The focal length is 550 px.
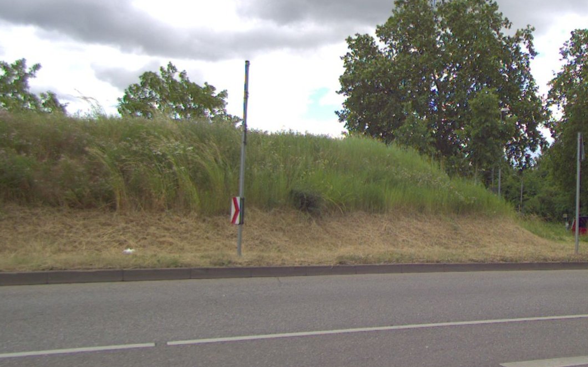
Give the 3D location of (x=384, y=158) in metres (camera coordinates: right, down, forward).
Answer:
(2.96, -0.78, 17.62)

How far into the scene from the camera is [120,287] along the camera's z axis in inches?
312

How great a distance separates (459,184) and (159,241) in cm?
990

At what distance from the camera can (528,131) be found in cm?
3664

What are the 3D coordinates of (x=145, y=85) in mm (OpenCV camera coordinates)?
(-8747, -5633, 34480)

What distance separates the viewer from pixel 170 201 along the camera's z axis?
12.8 meters

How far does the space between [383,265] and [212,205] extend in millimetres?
4606

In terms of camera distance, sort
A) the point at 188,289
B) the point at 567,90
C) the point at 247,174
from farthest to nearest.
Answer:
the point at 567,90
the point at 247,174
the point at 188,289

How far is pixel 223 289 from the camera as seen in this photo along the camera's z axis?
26.2ft

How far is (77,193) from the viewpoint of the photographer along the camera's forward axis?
1196cm

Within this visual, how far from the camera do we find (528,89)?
3780 cm

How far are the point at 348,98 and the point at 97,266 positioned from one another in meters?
29.1

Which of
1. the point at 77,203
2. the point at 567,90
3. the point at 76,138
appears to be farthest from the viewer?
the point at 567,90

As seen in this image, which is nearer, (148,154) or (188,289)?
(188,289)

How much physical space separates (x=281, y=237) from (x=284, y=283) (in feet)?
14.2

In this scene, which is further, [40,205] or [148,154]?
[148,154]

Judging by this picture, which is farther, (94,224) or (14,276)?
(94,224)

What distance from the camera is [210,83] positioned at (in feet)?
119

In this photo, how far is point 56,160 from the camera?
12.2m

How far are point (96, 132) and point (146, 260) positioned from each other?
5.67 metres

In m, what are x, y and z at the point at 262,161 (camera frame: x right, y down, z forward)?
(-0.78, -0.57, 14.68)

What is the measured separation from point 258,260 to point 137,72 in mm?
26044

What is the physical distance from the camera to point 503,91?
3784 centimetres
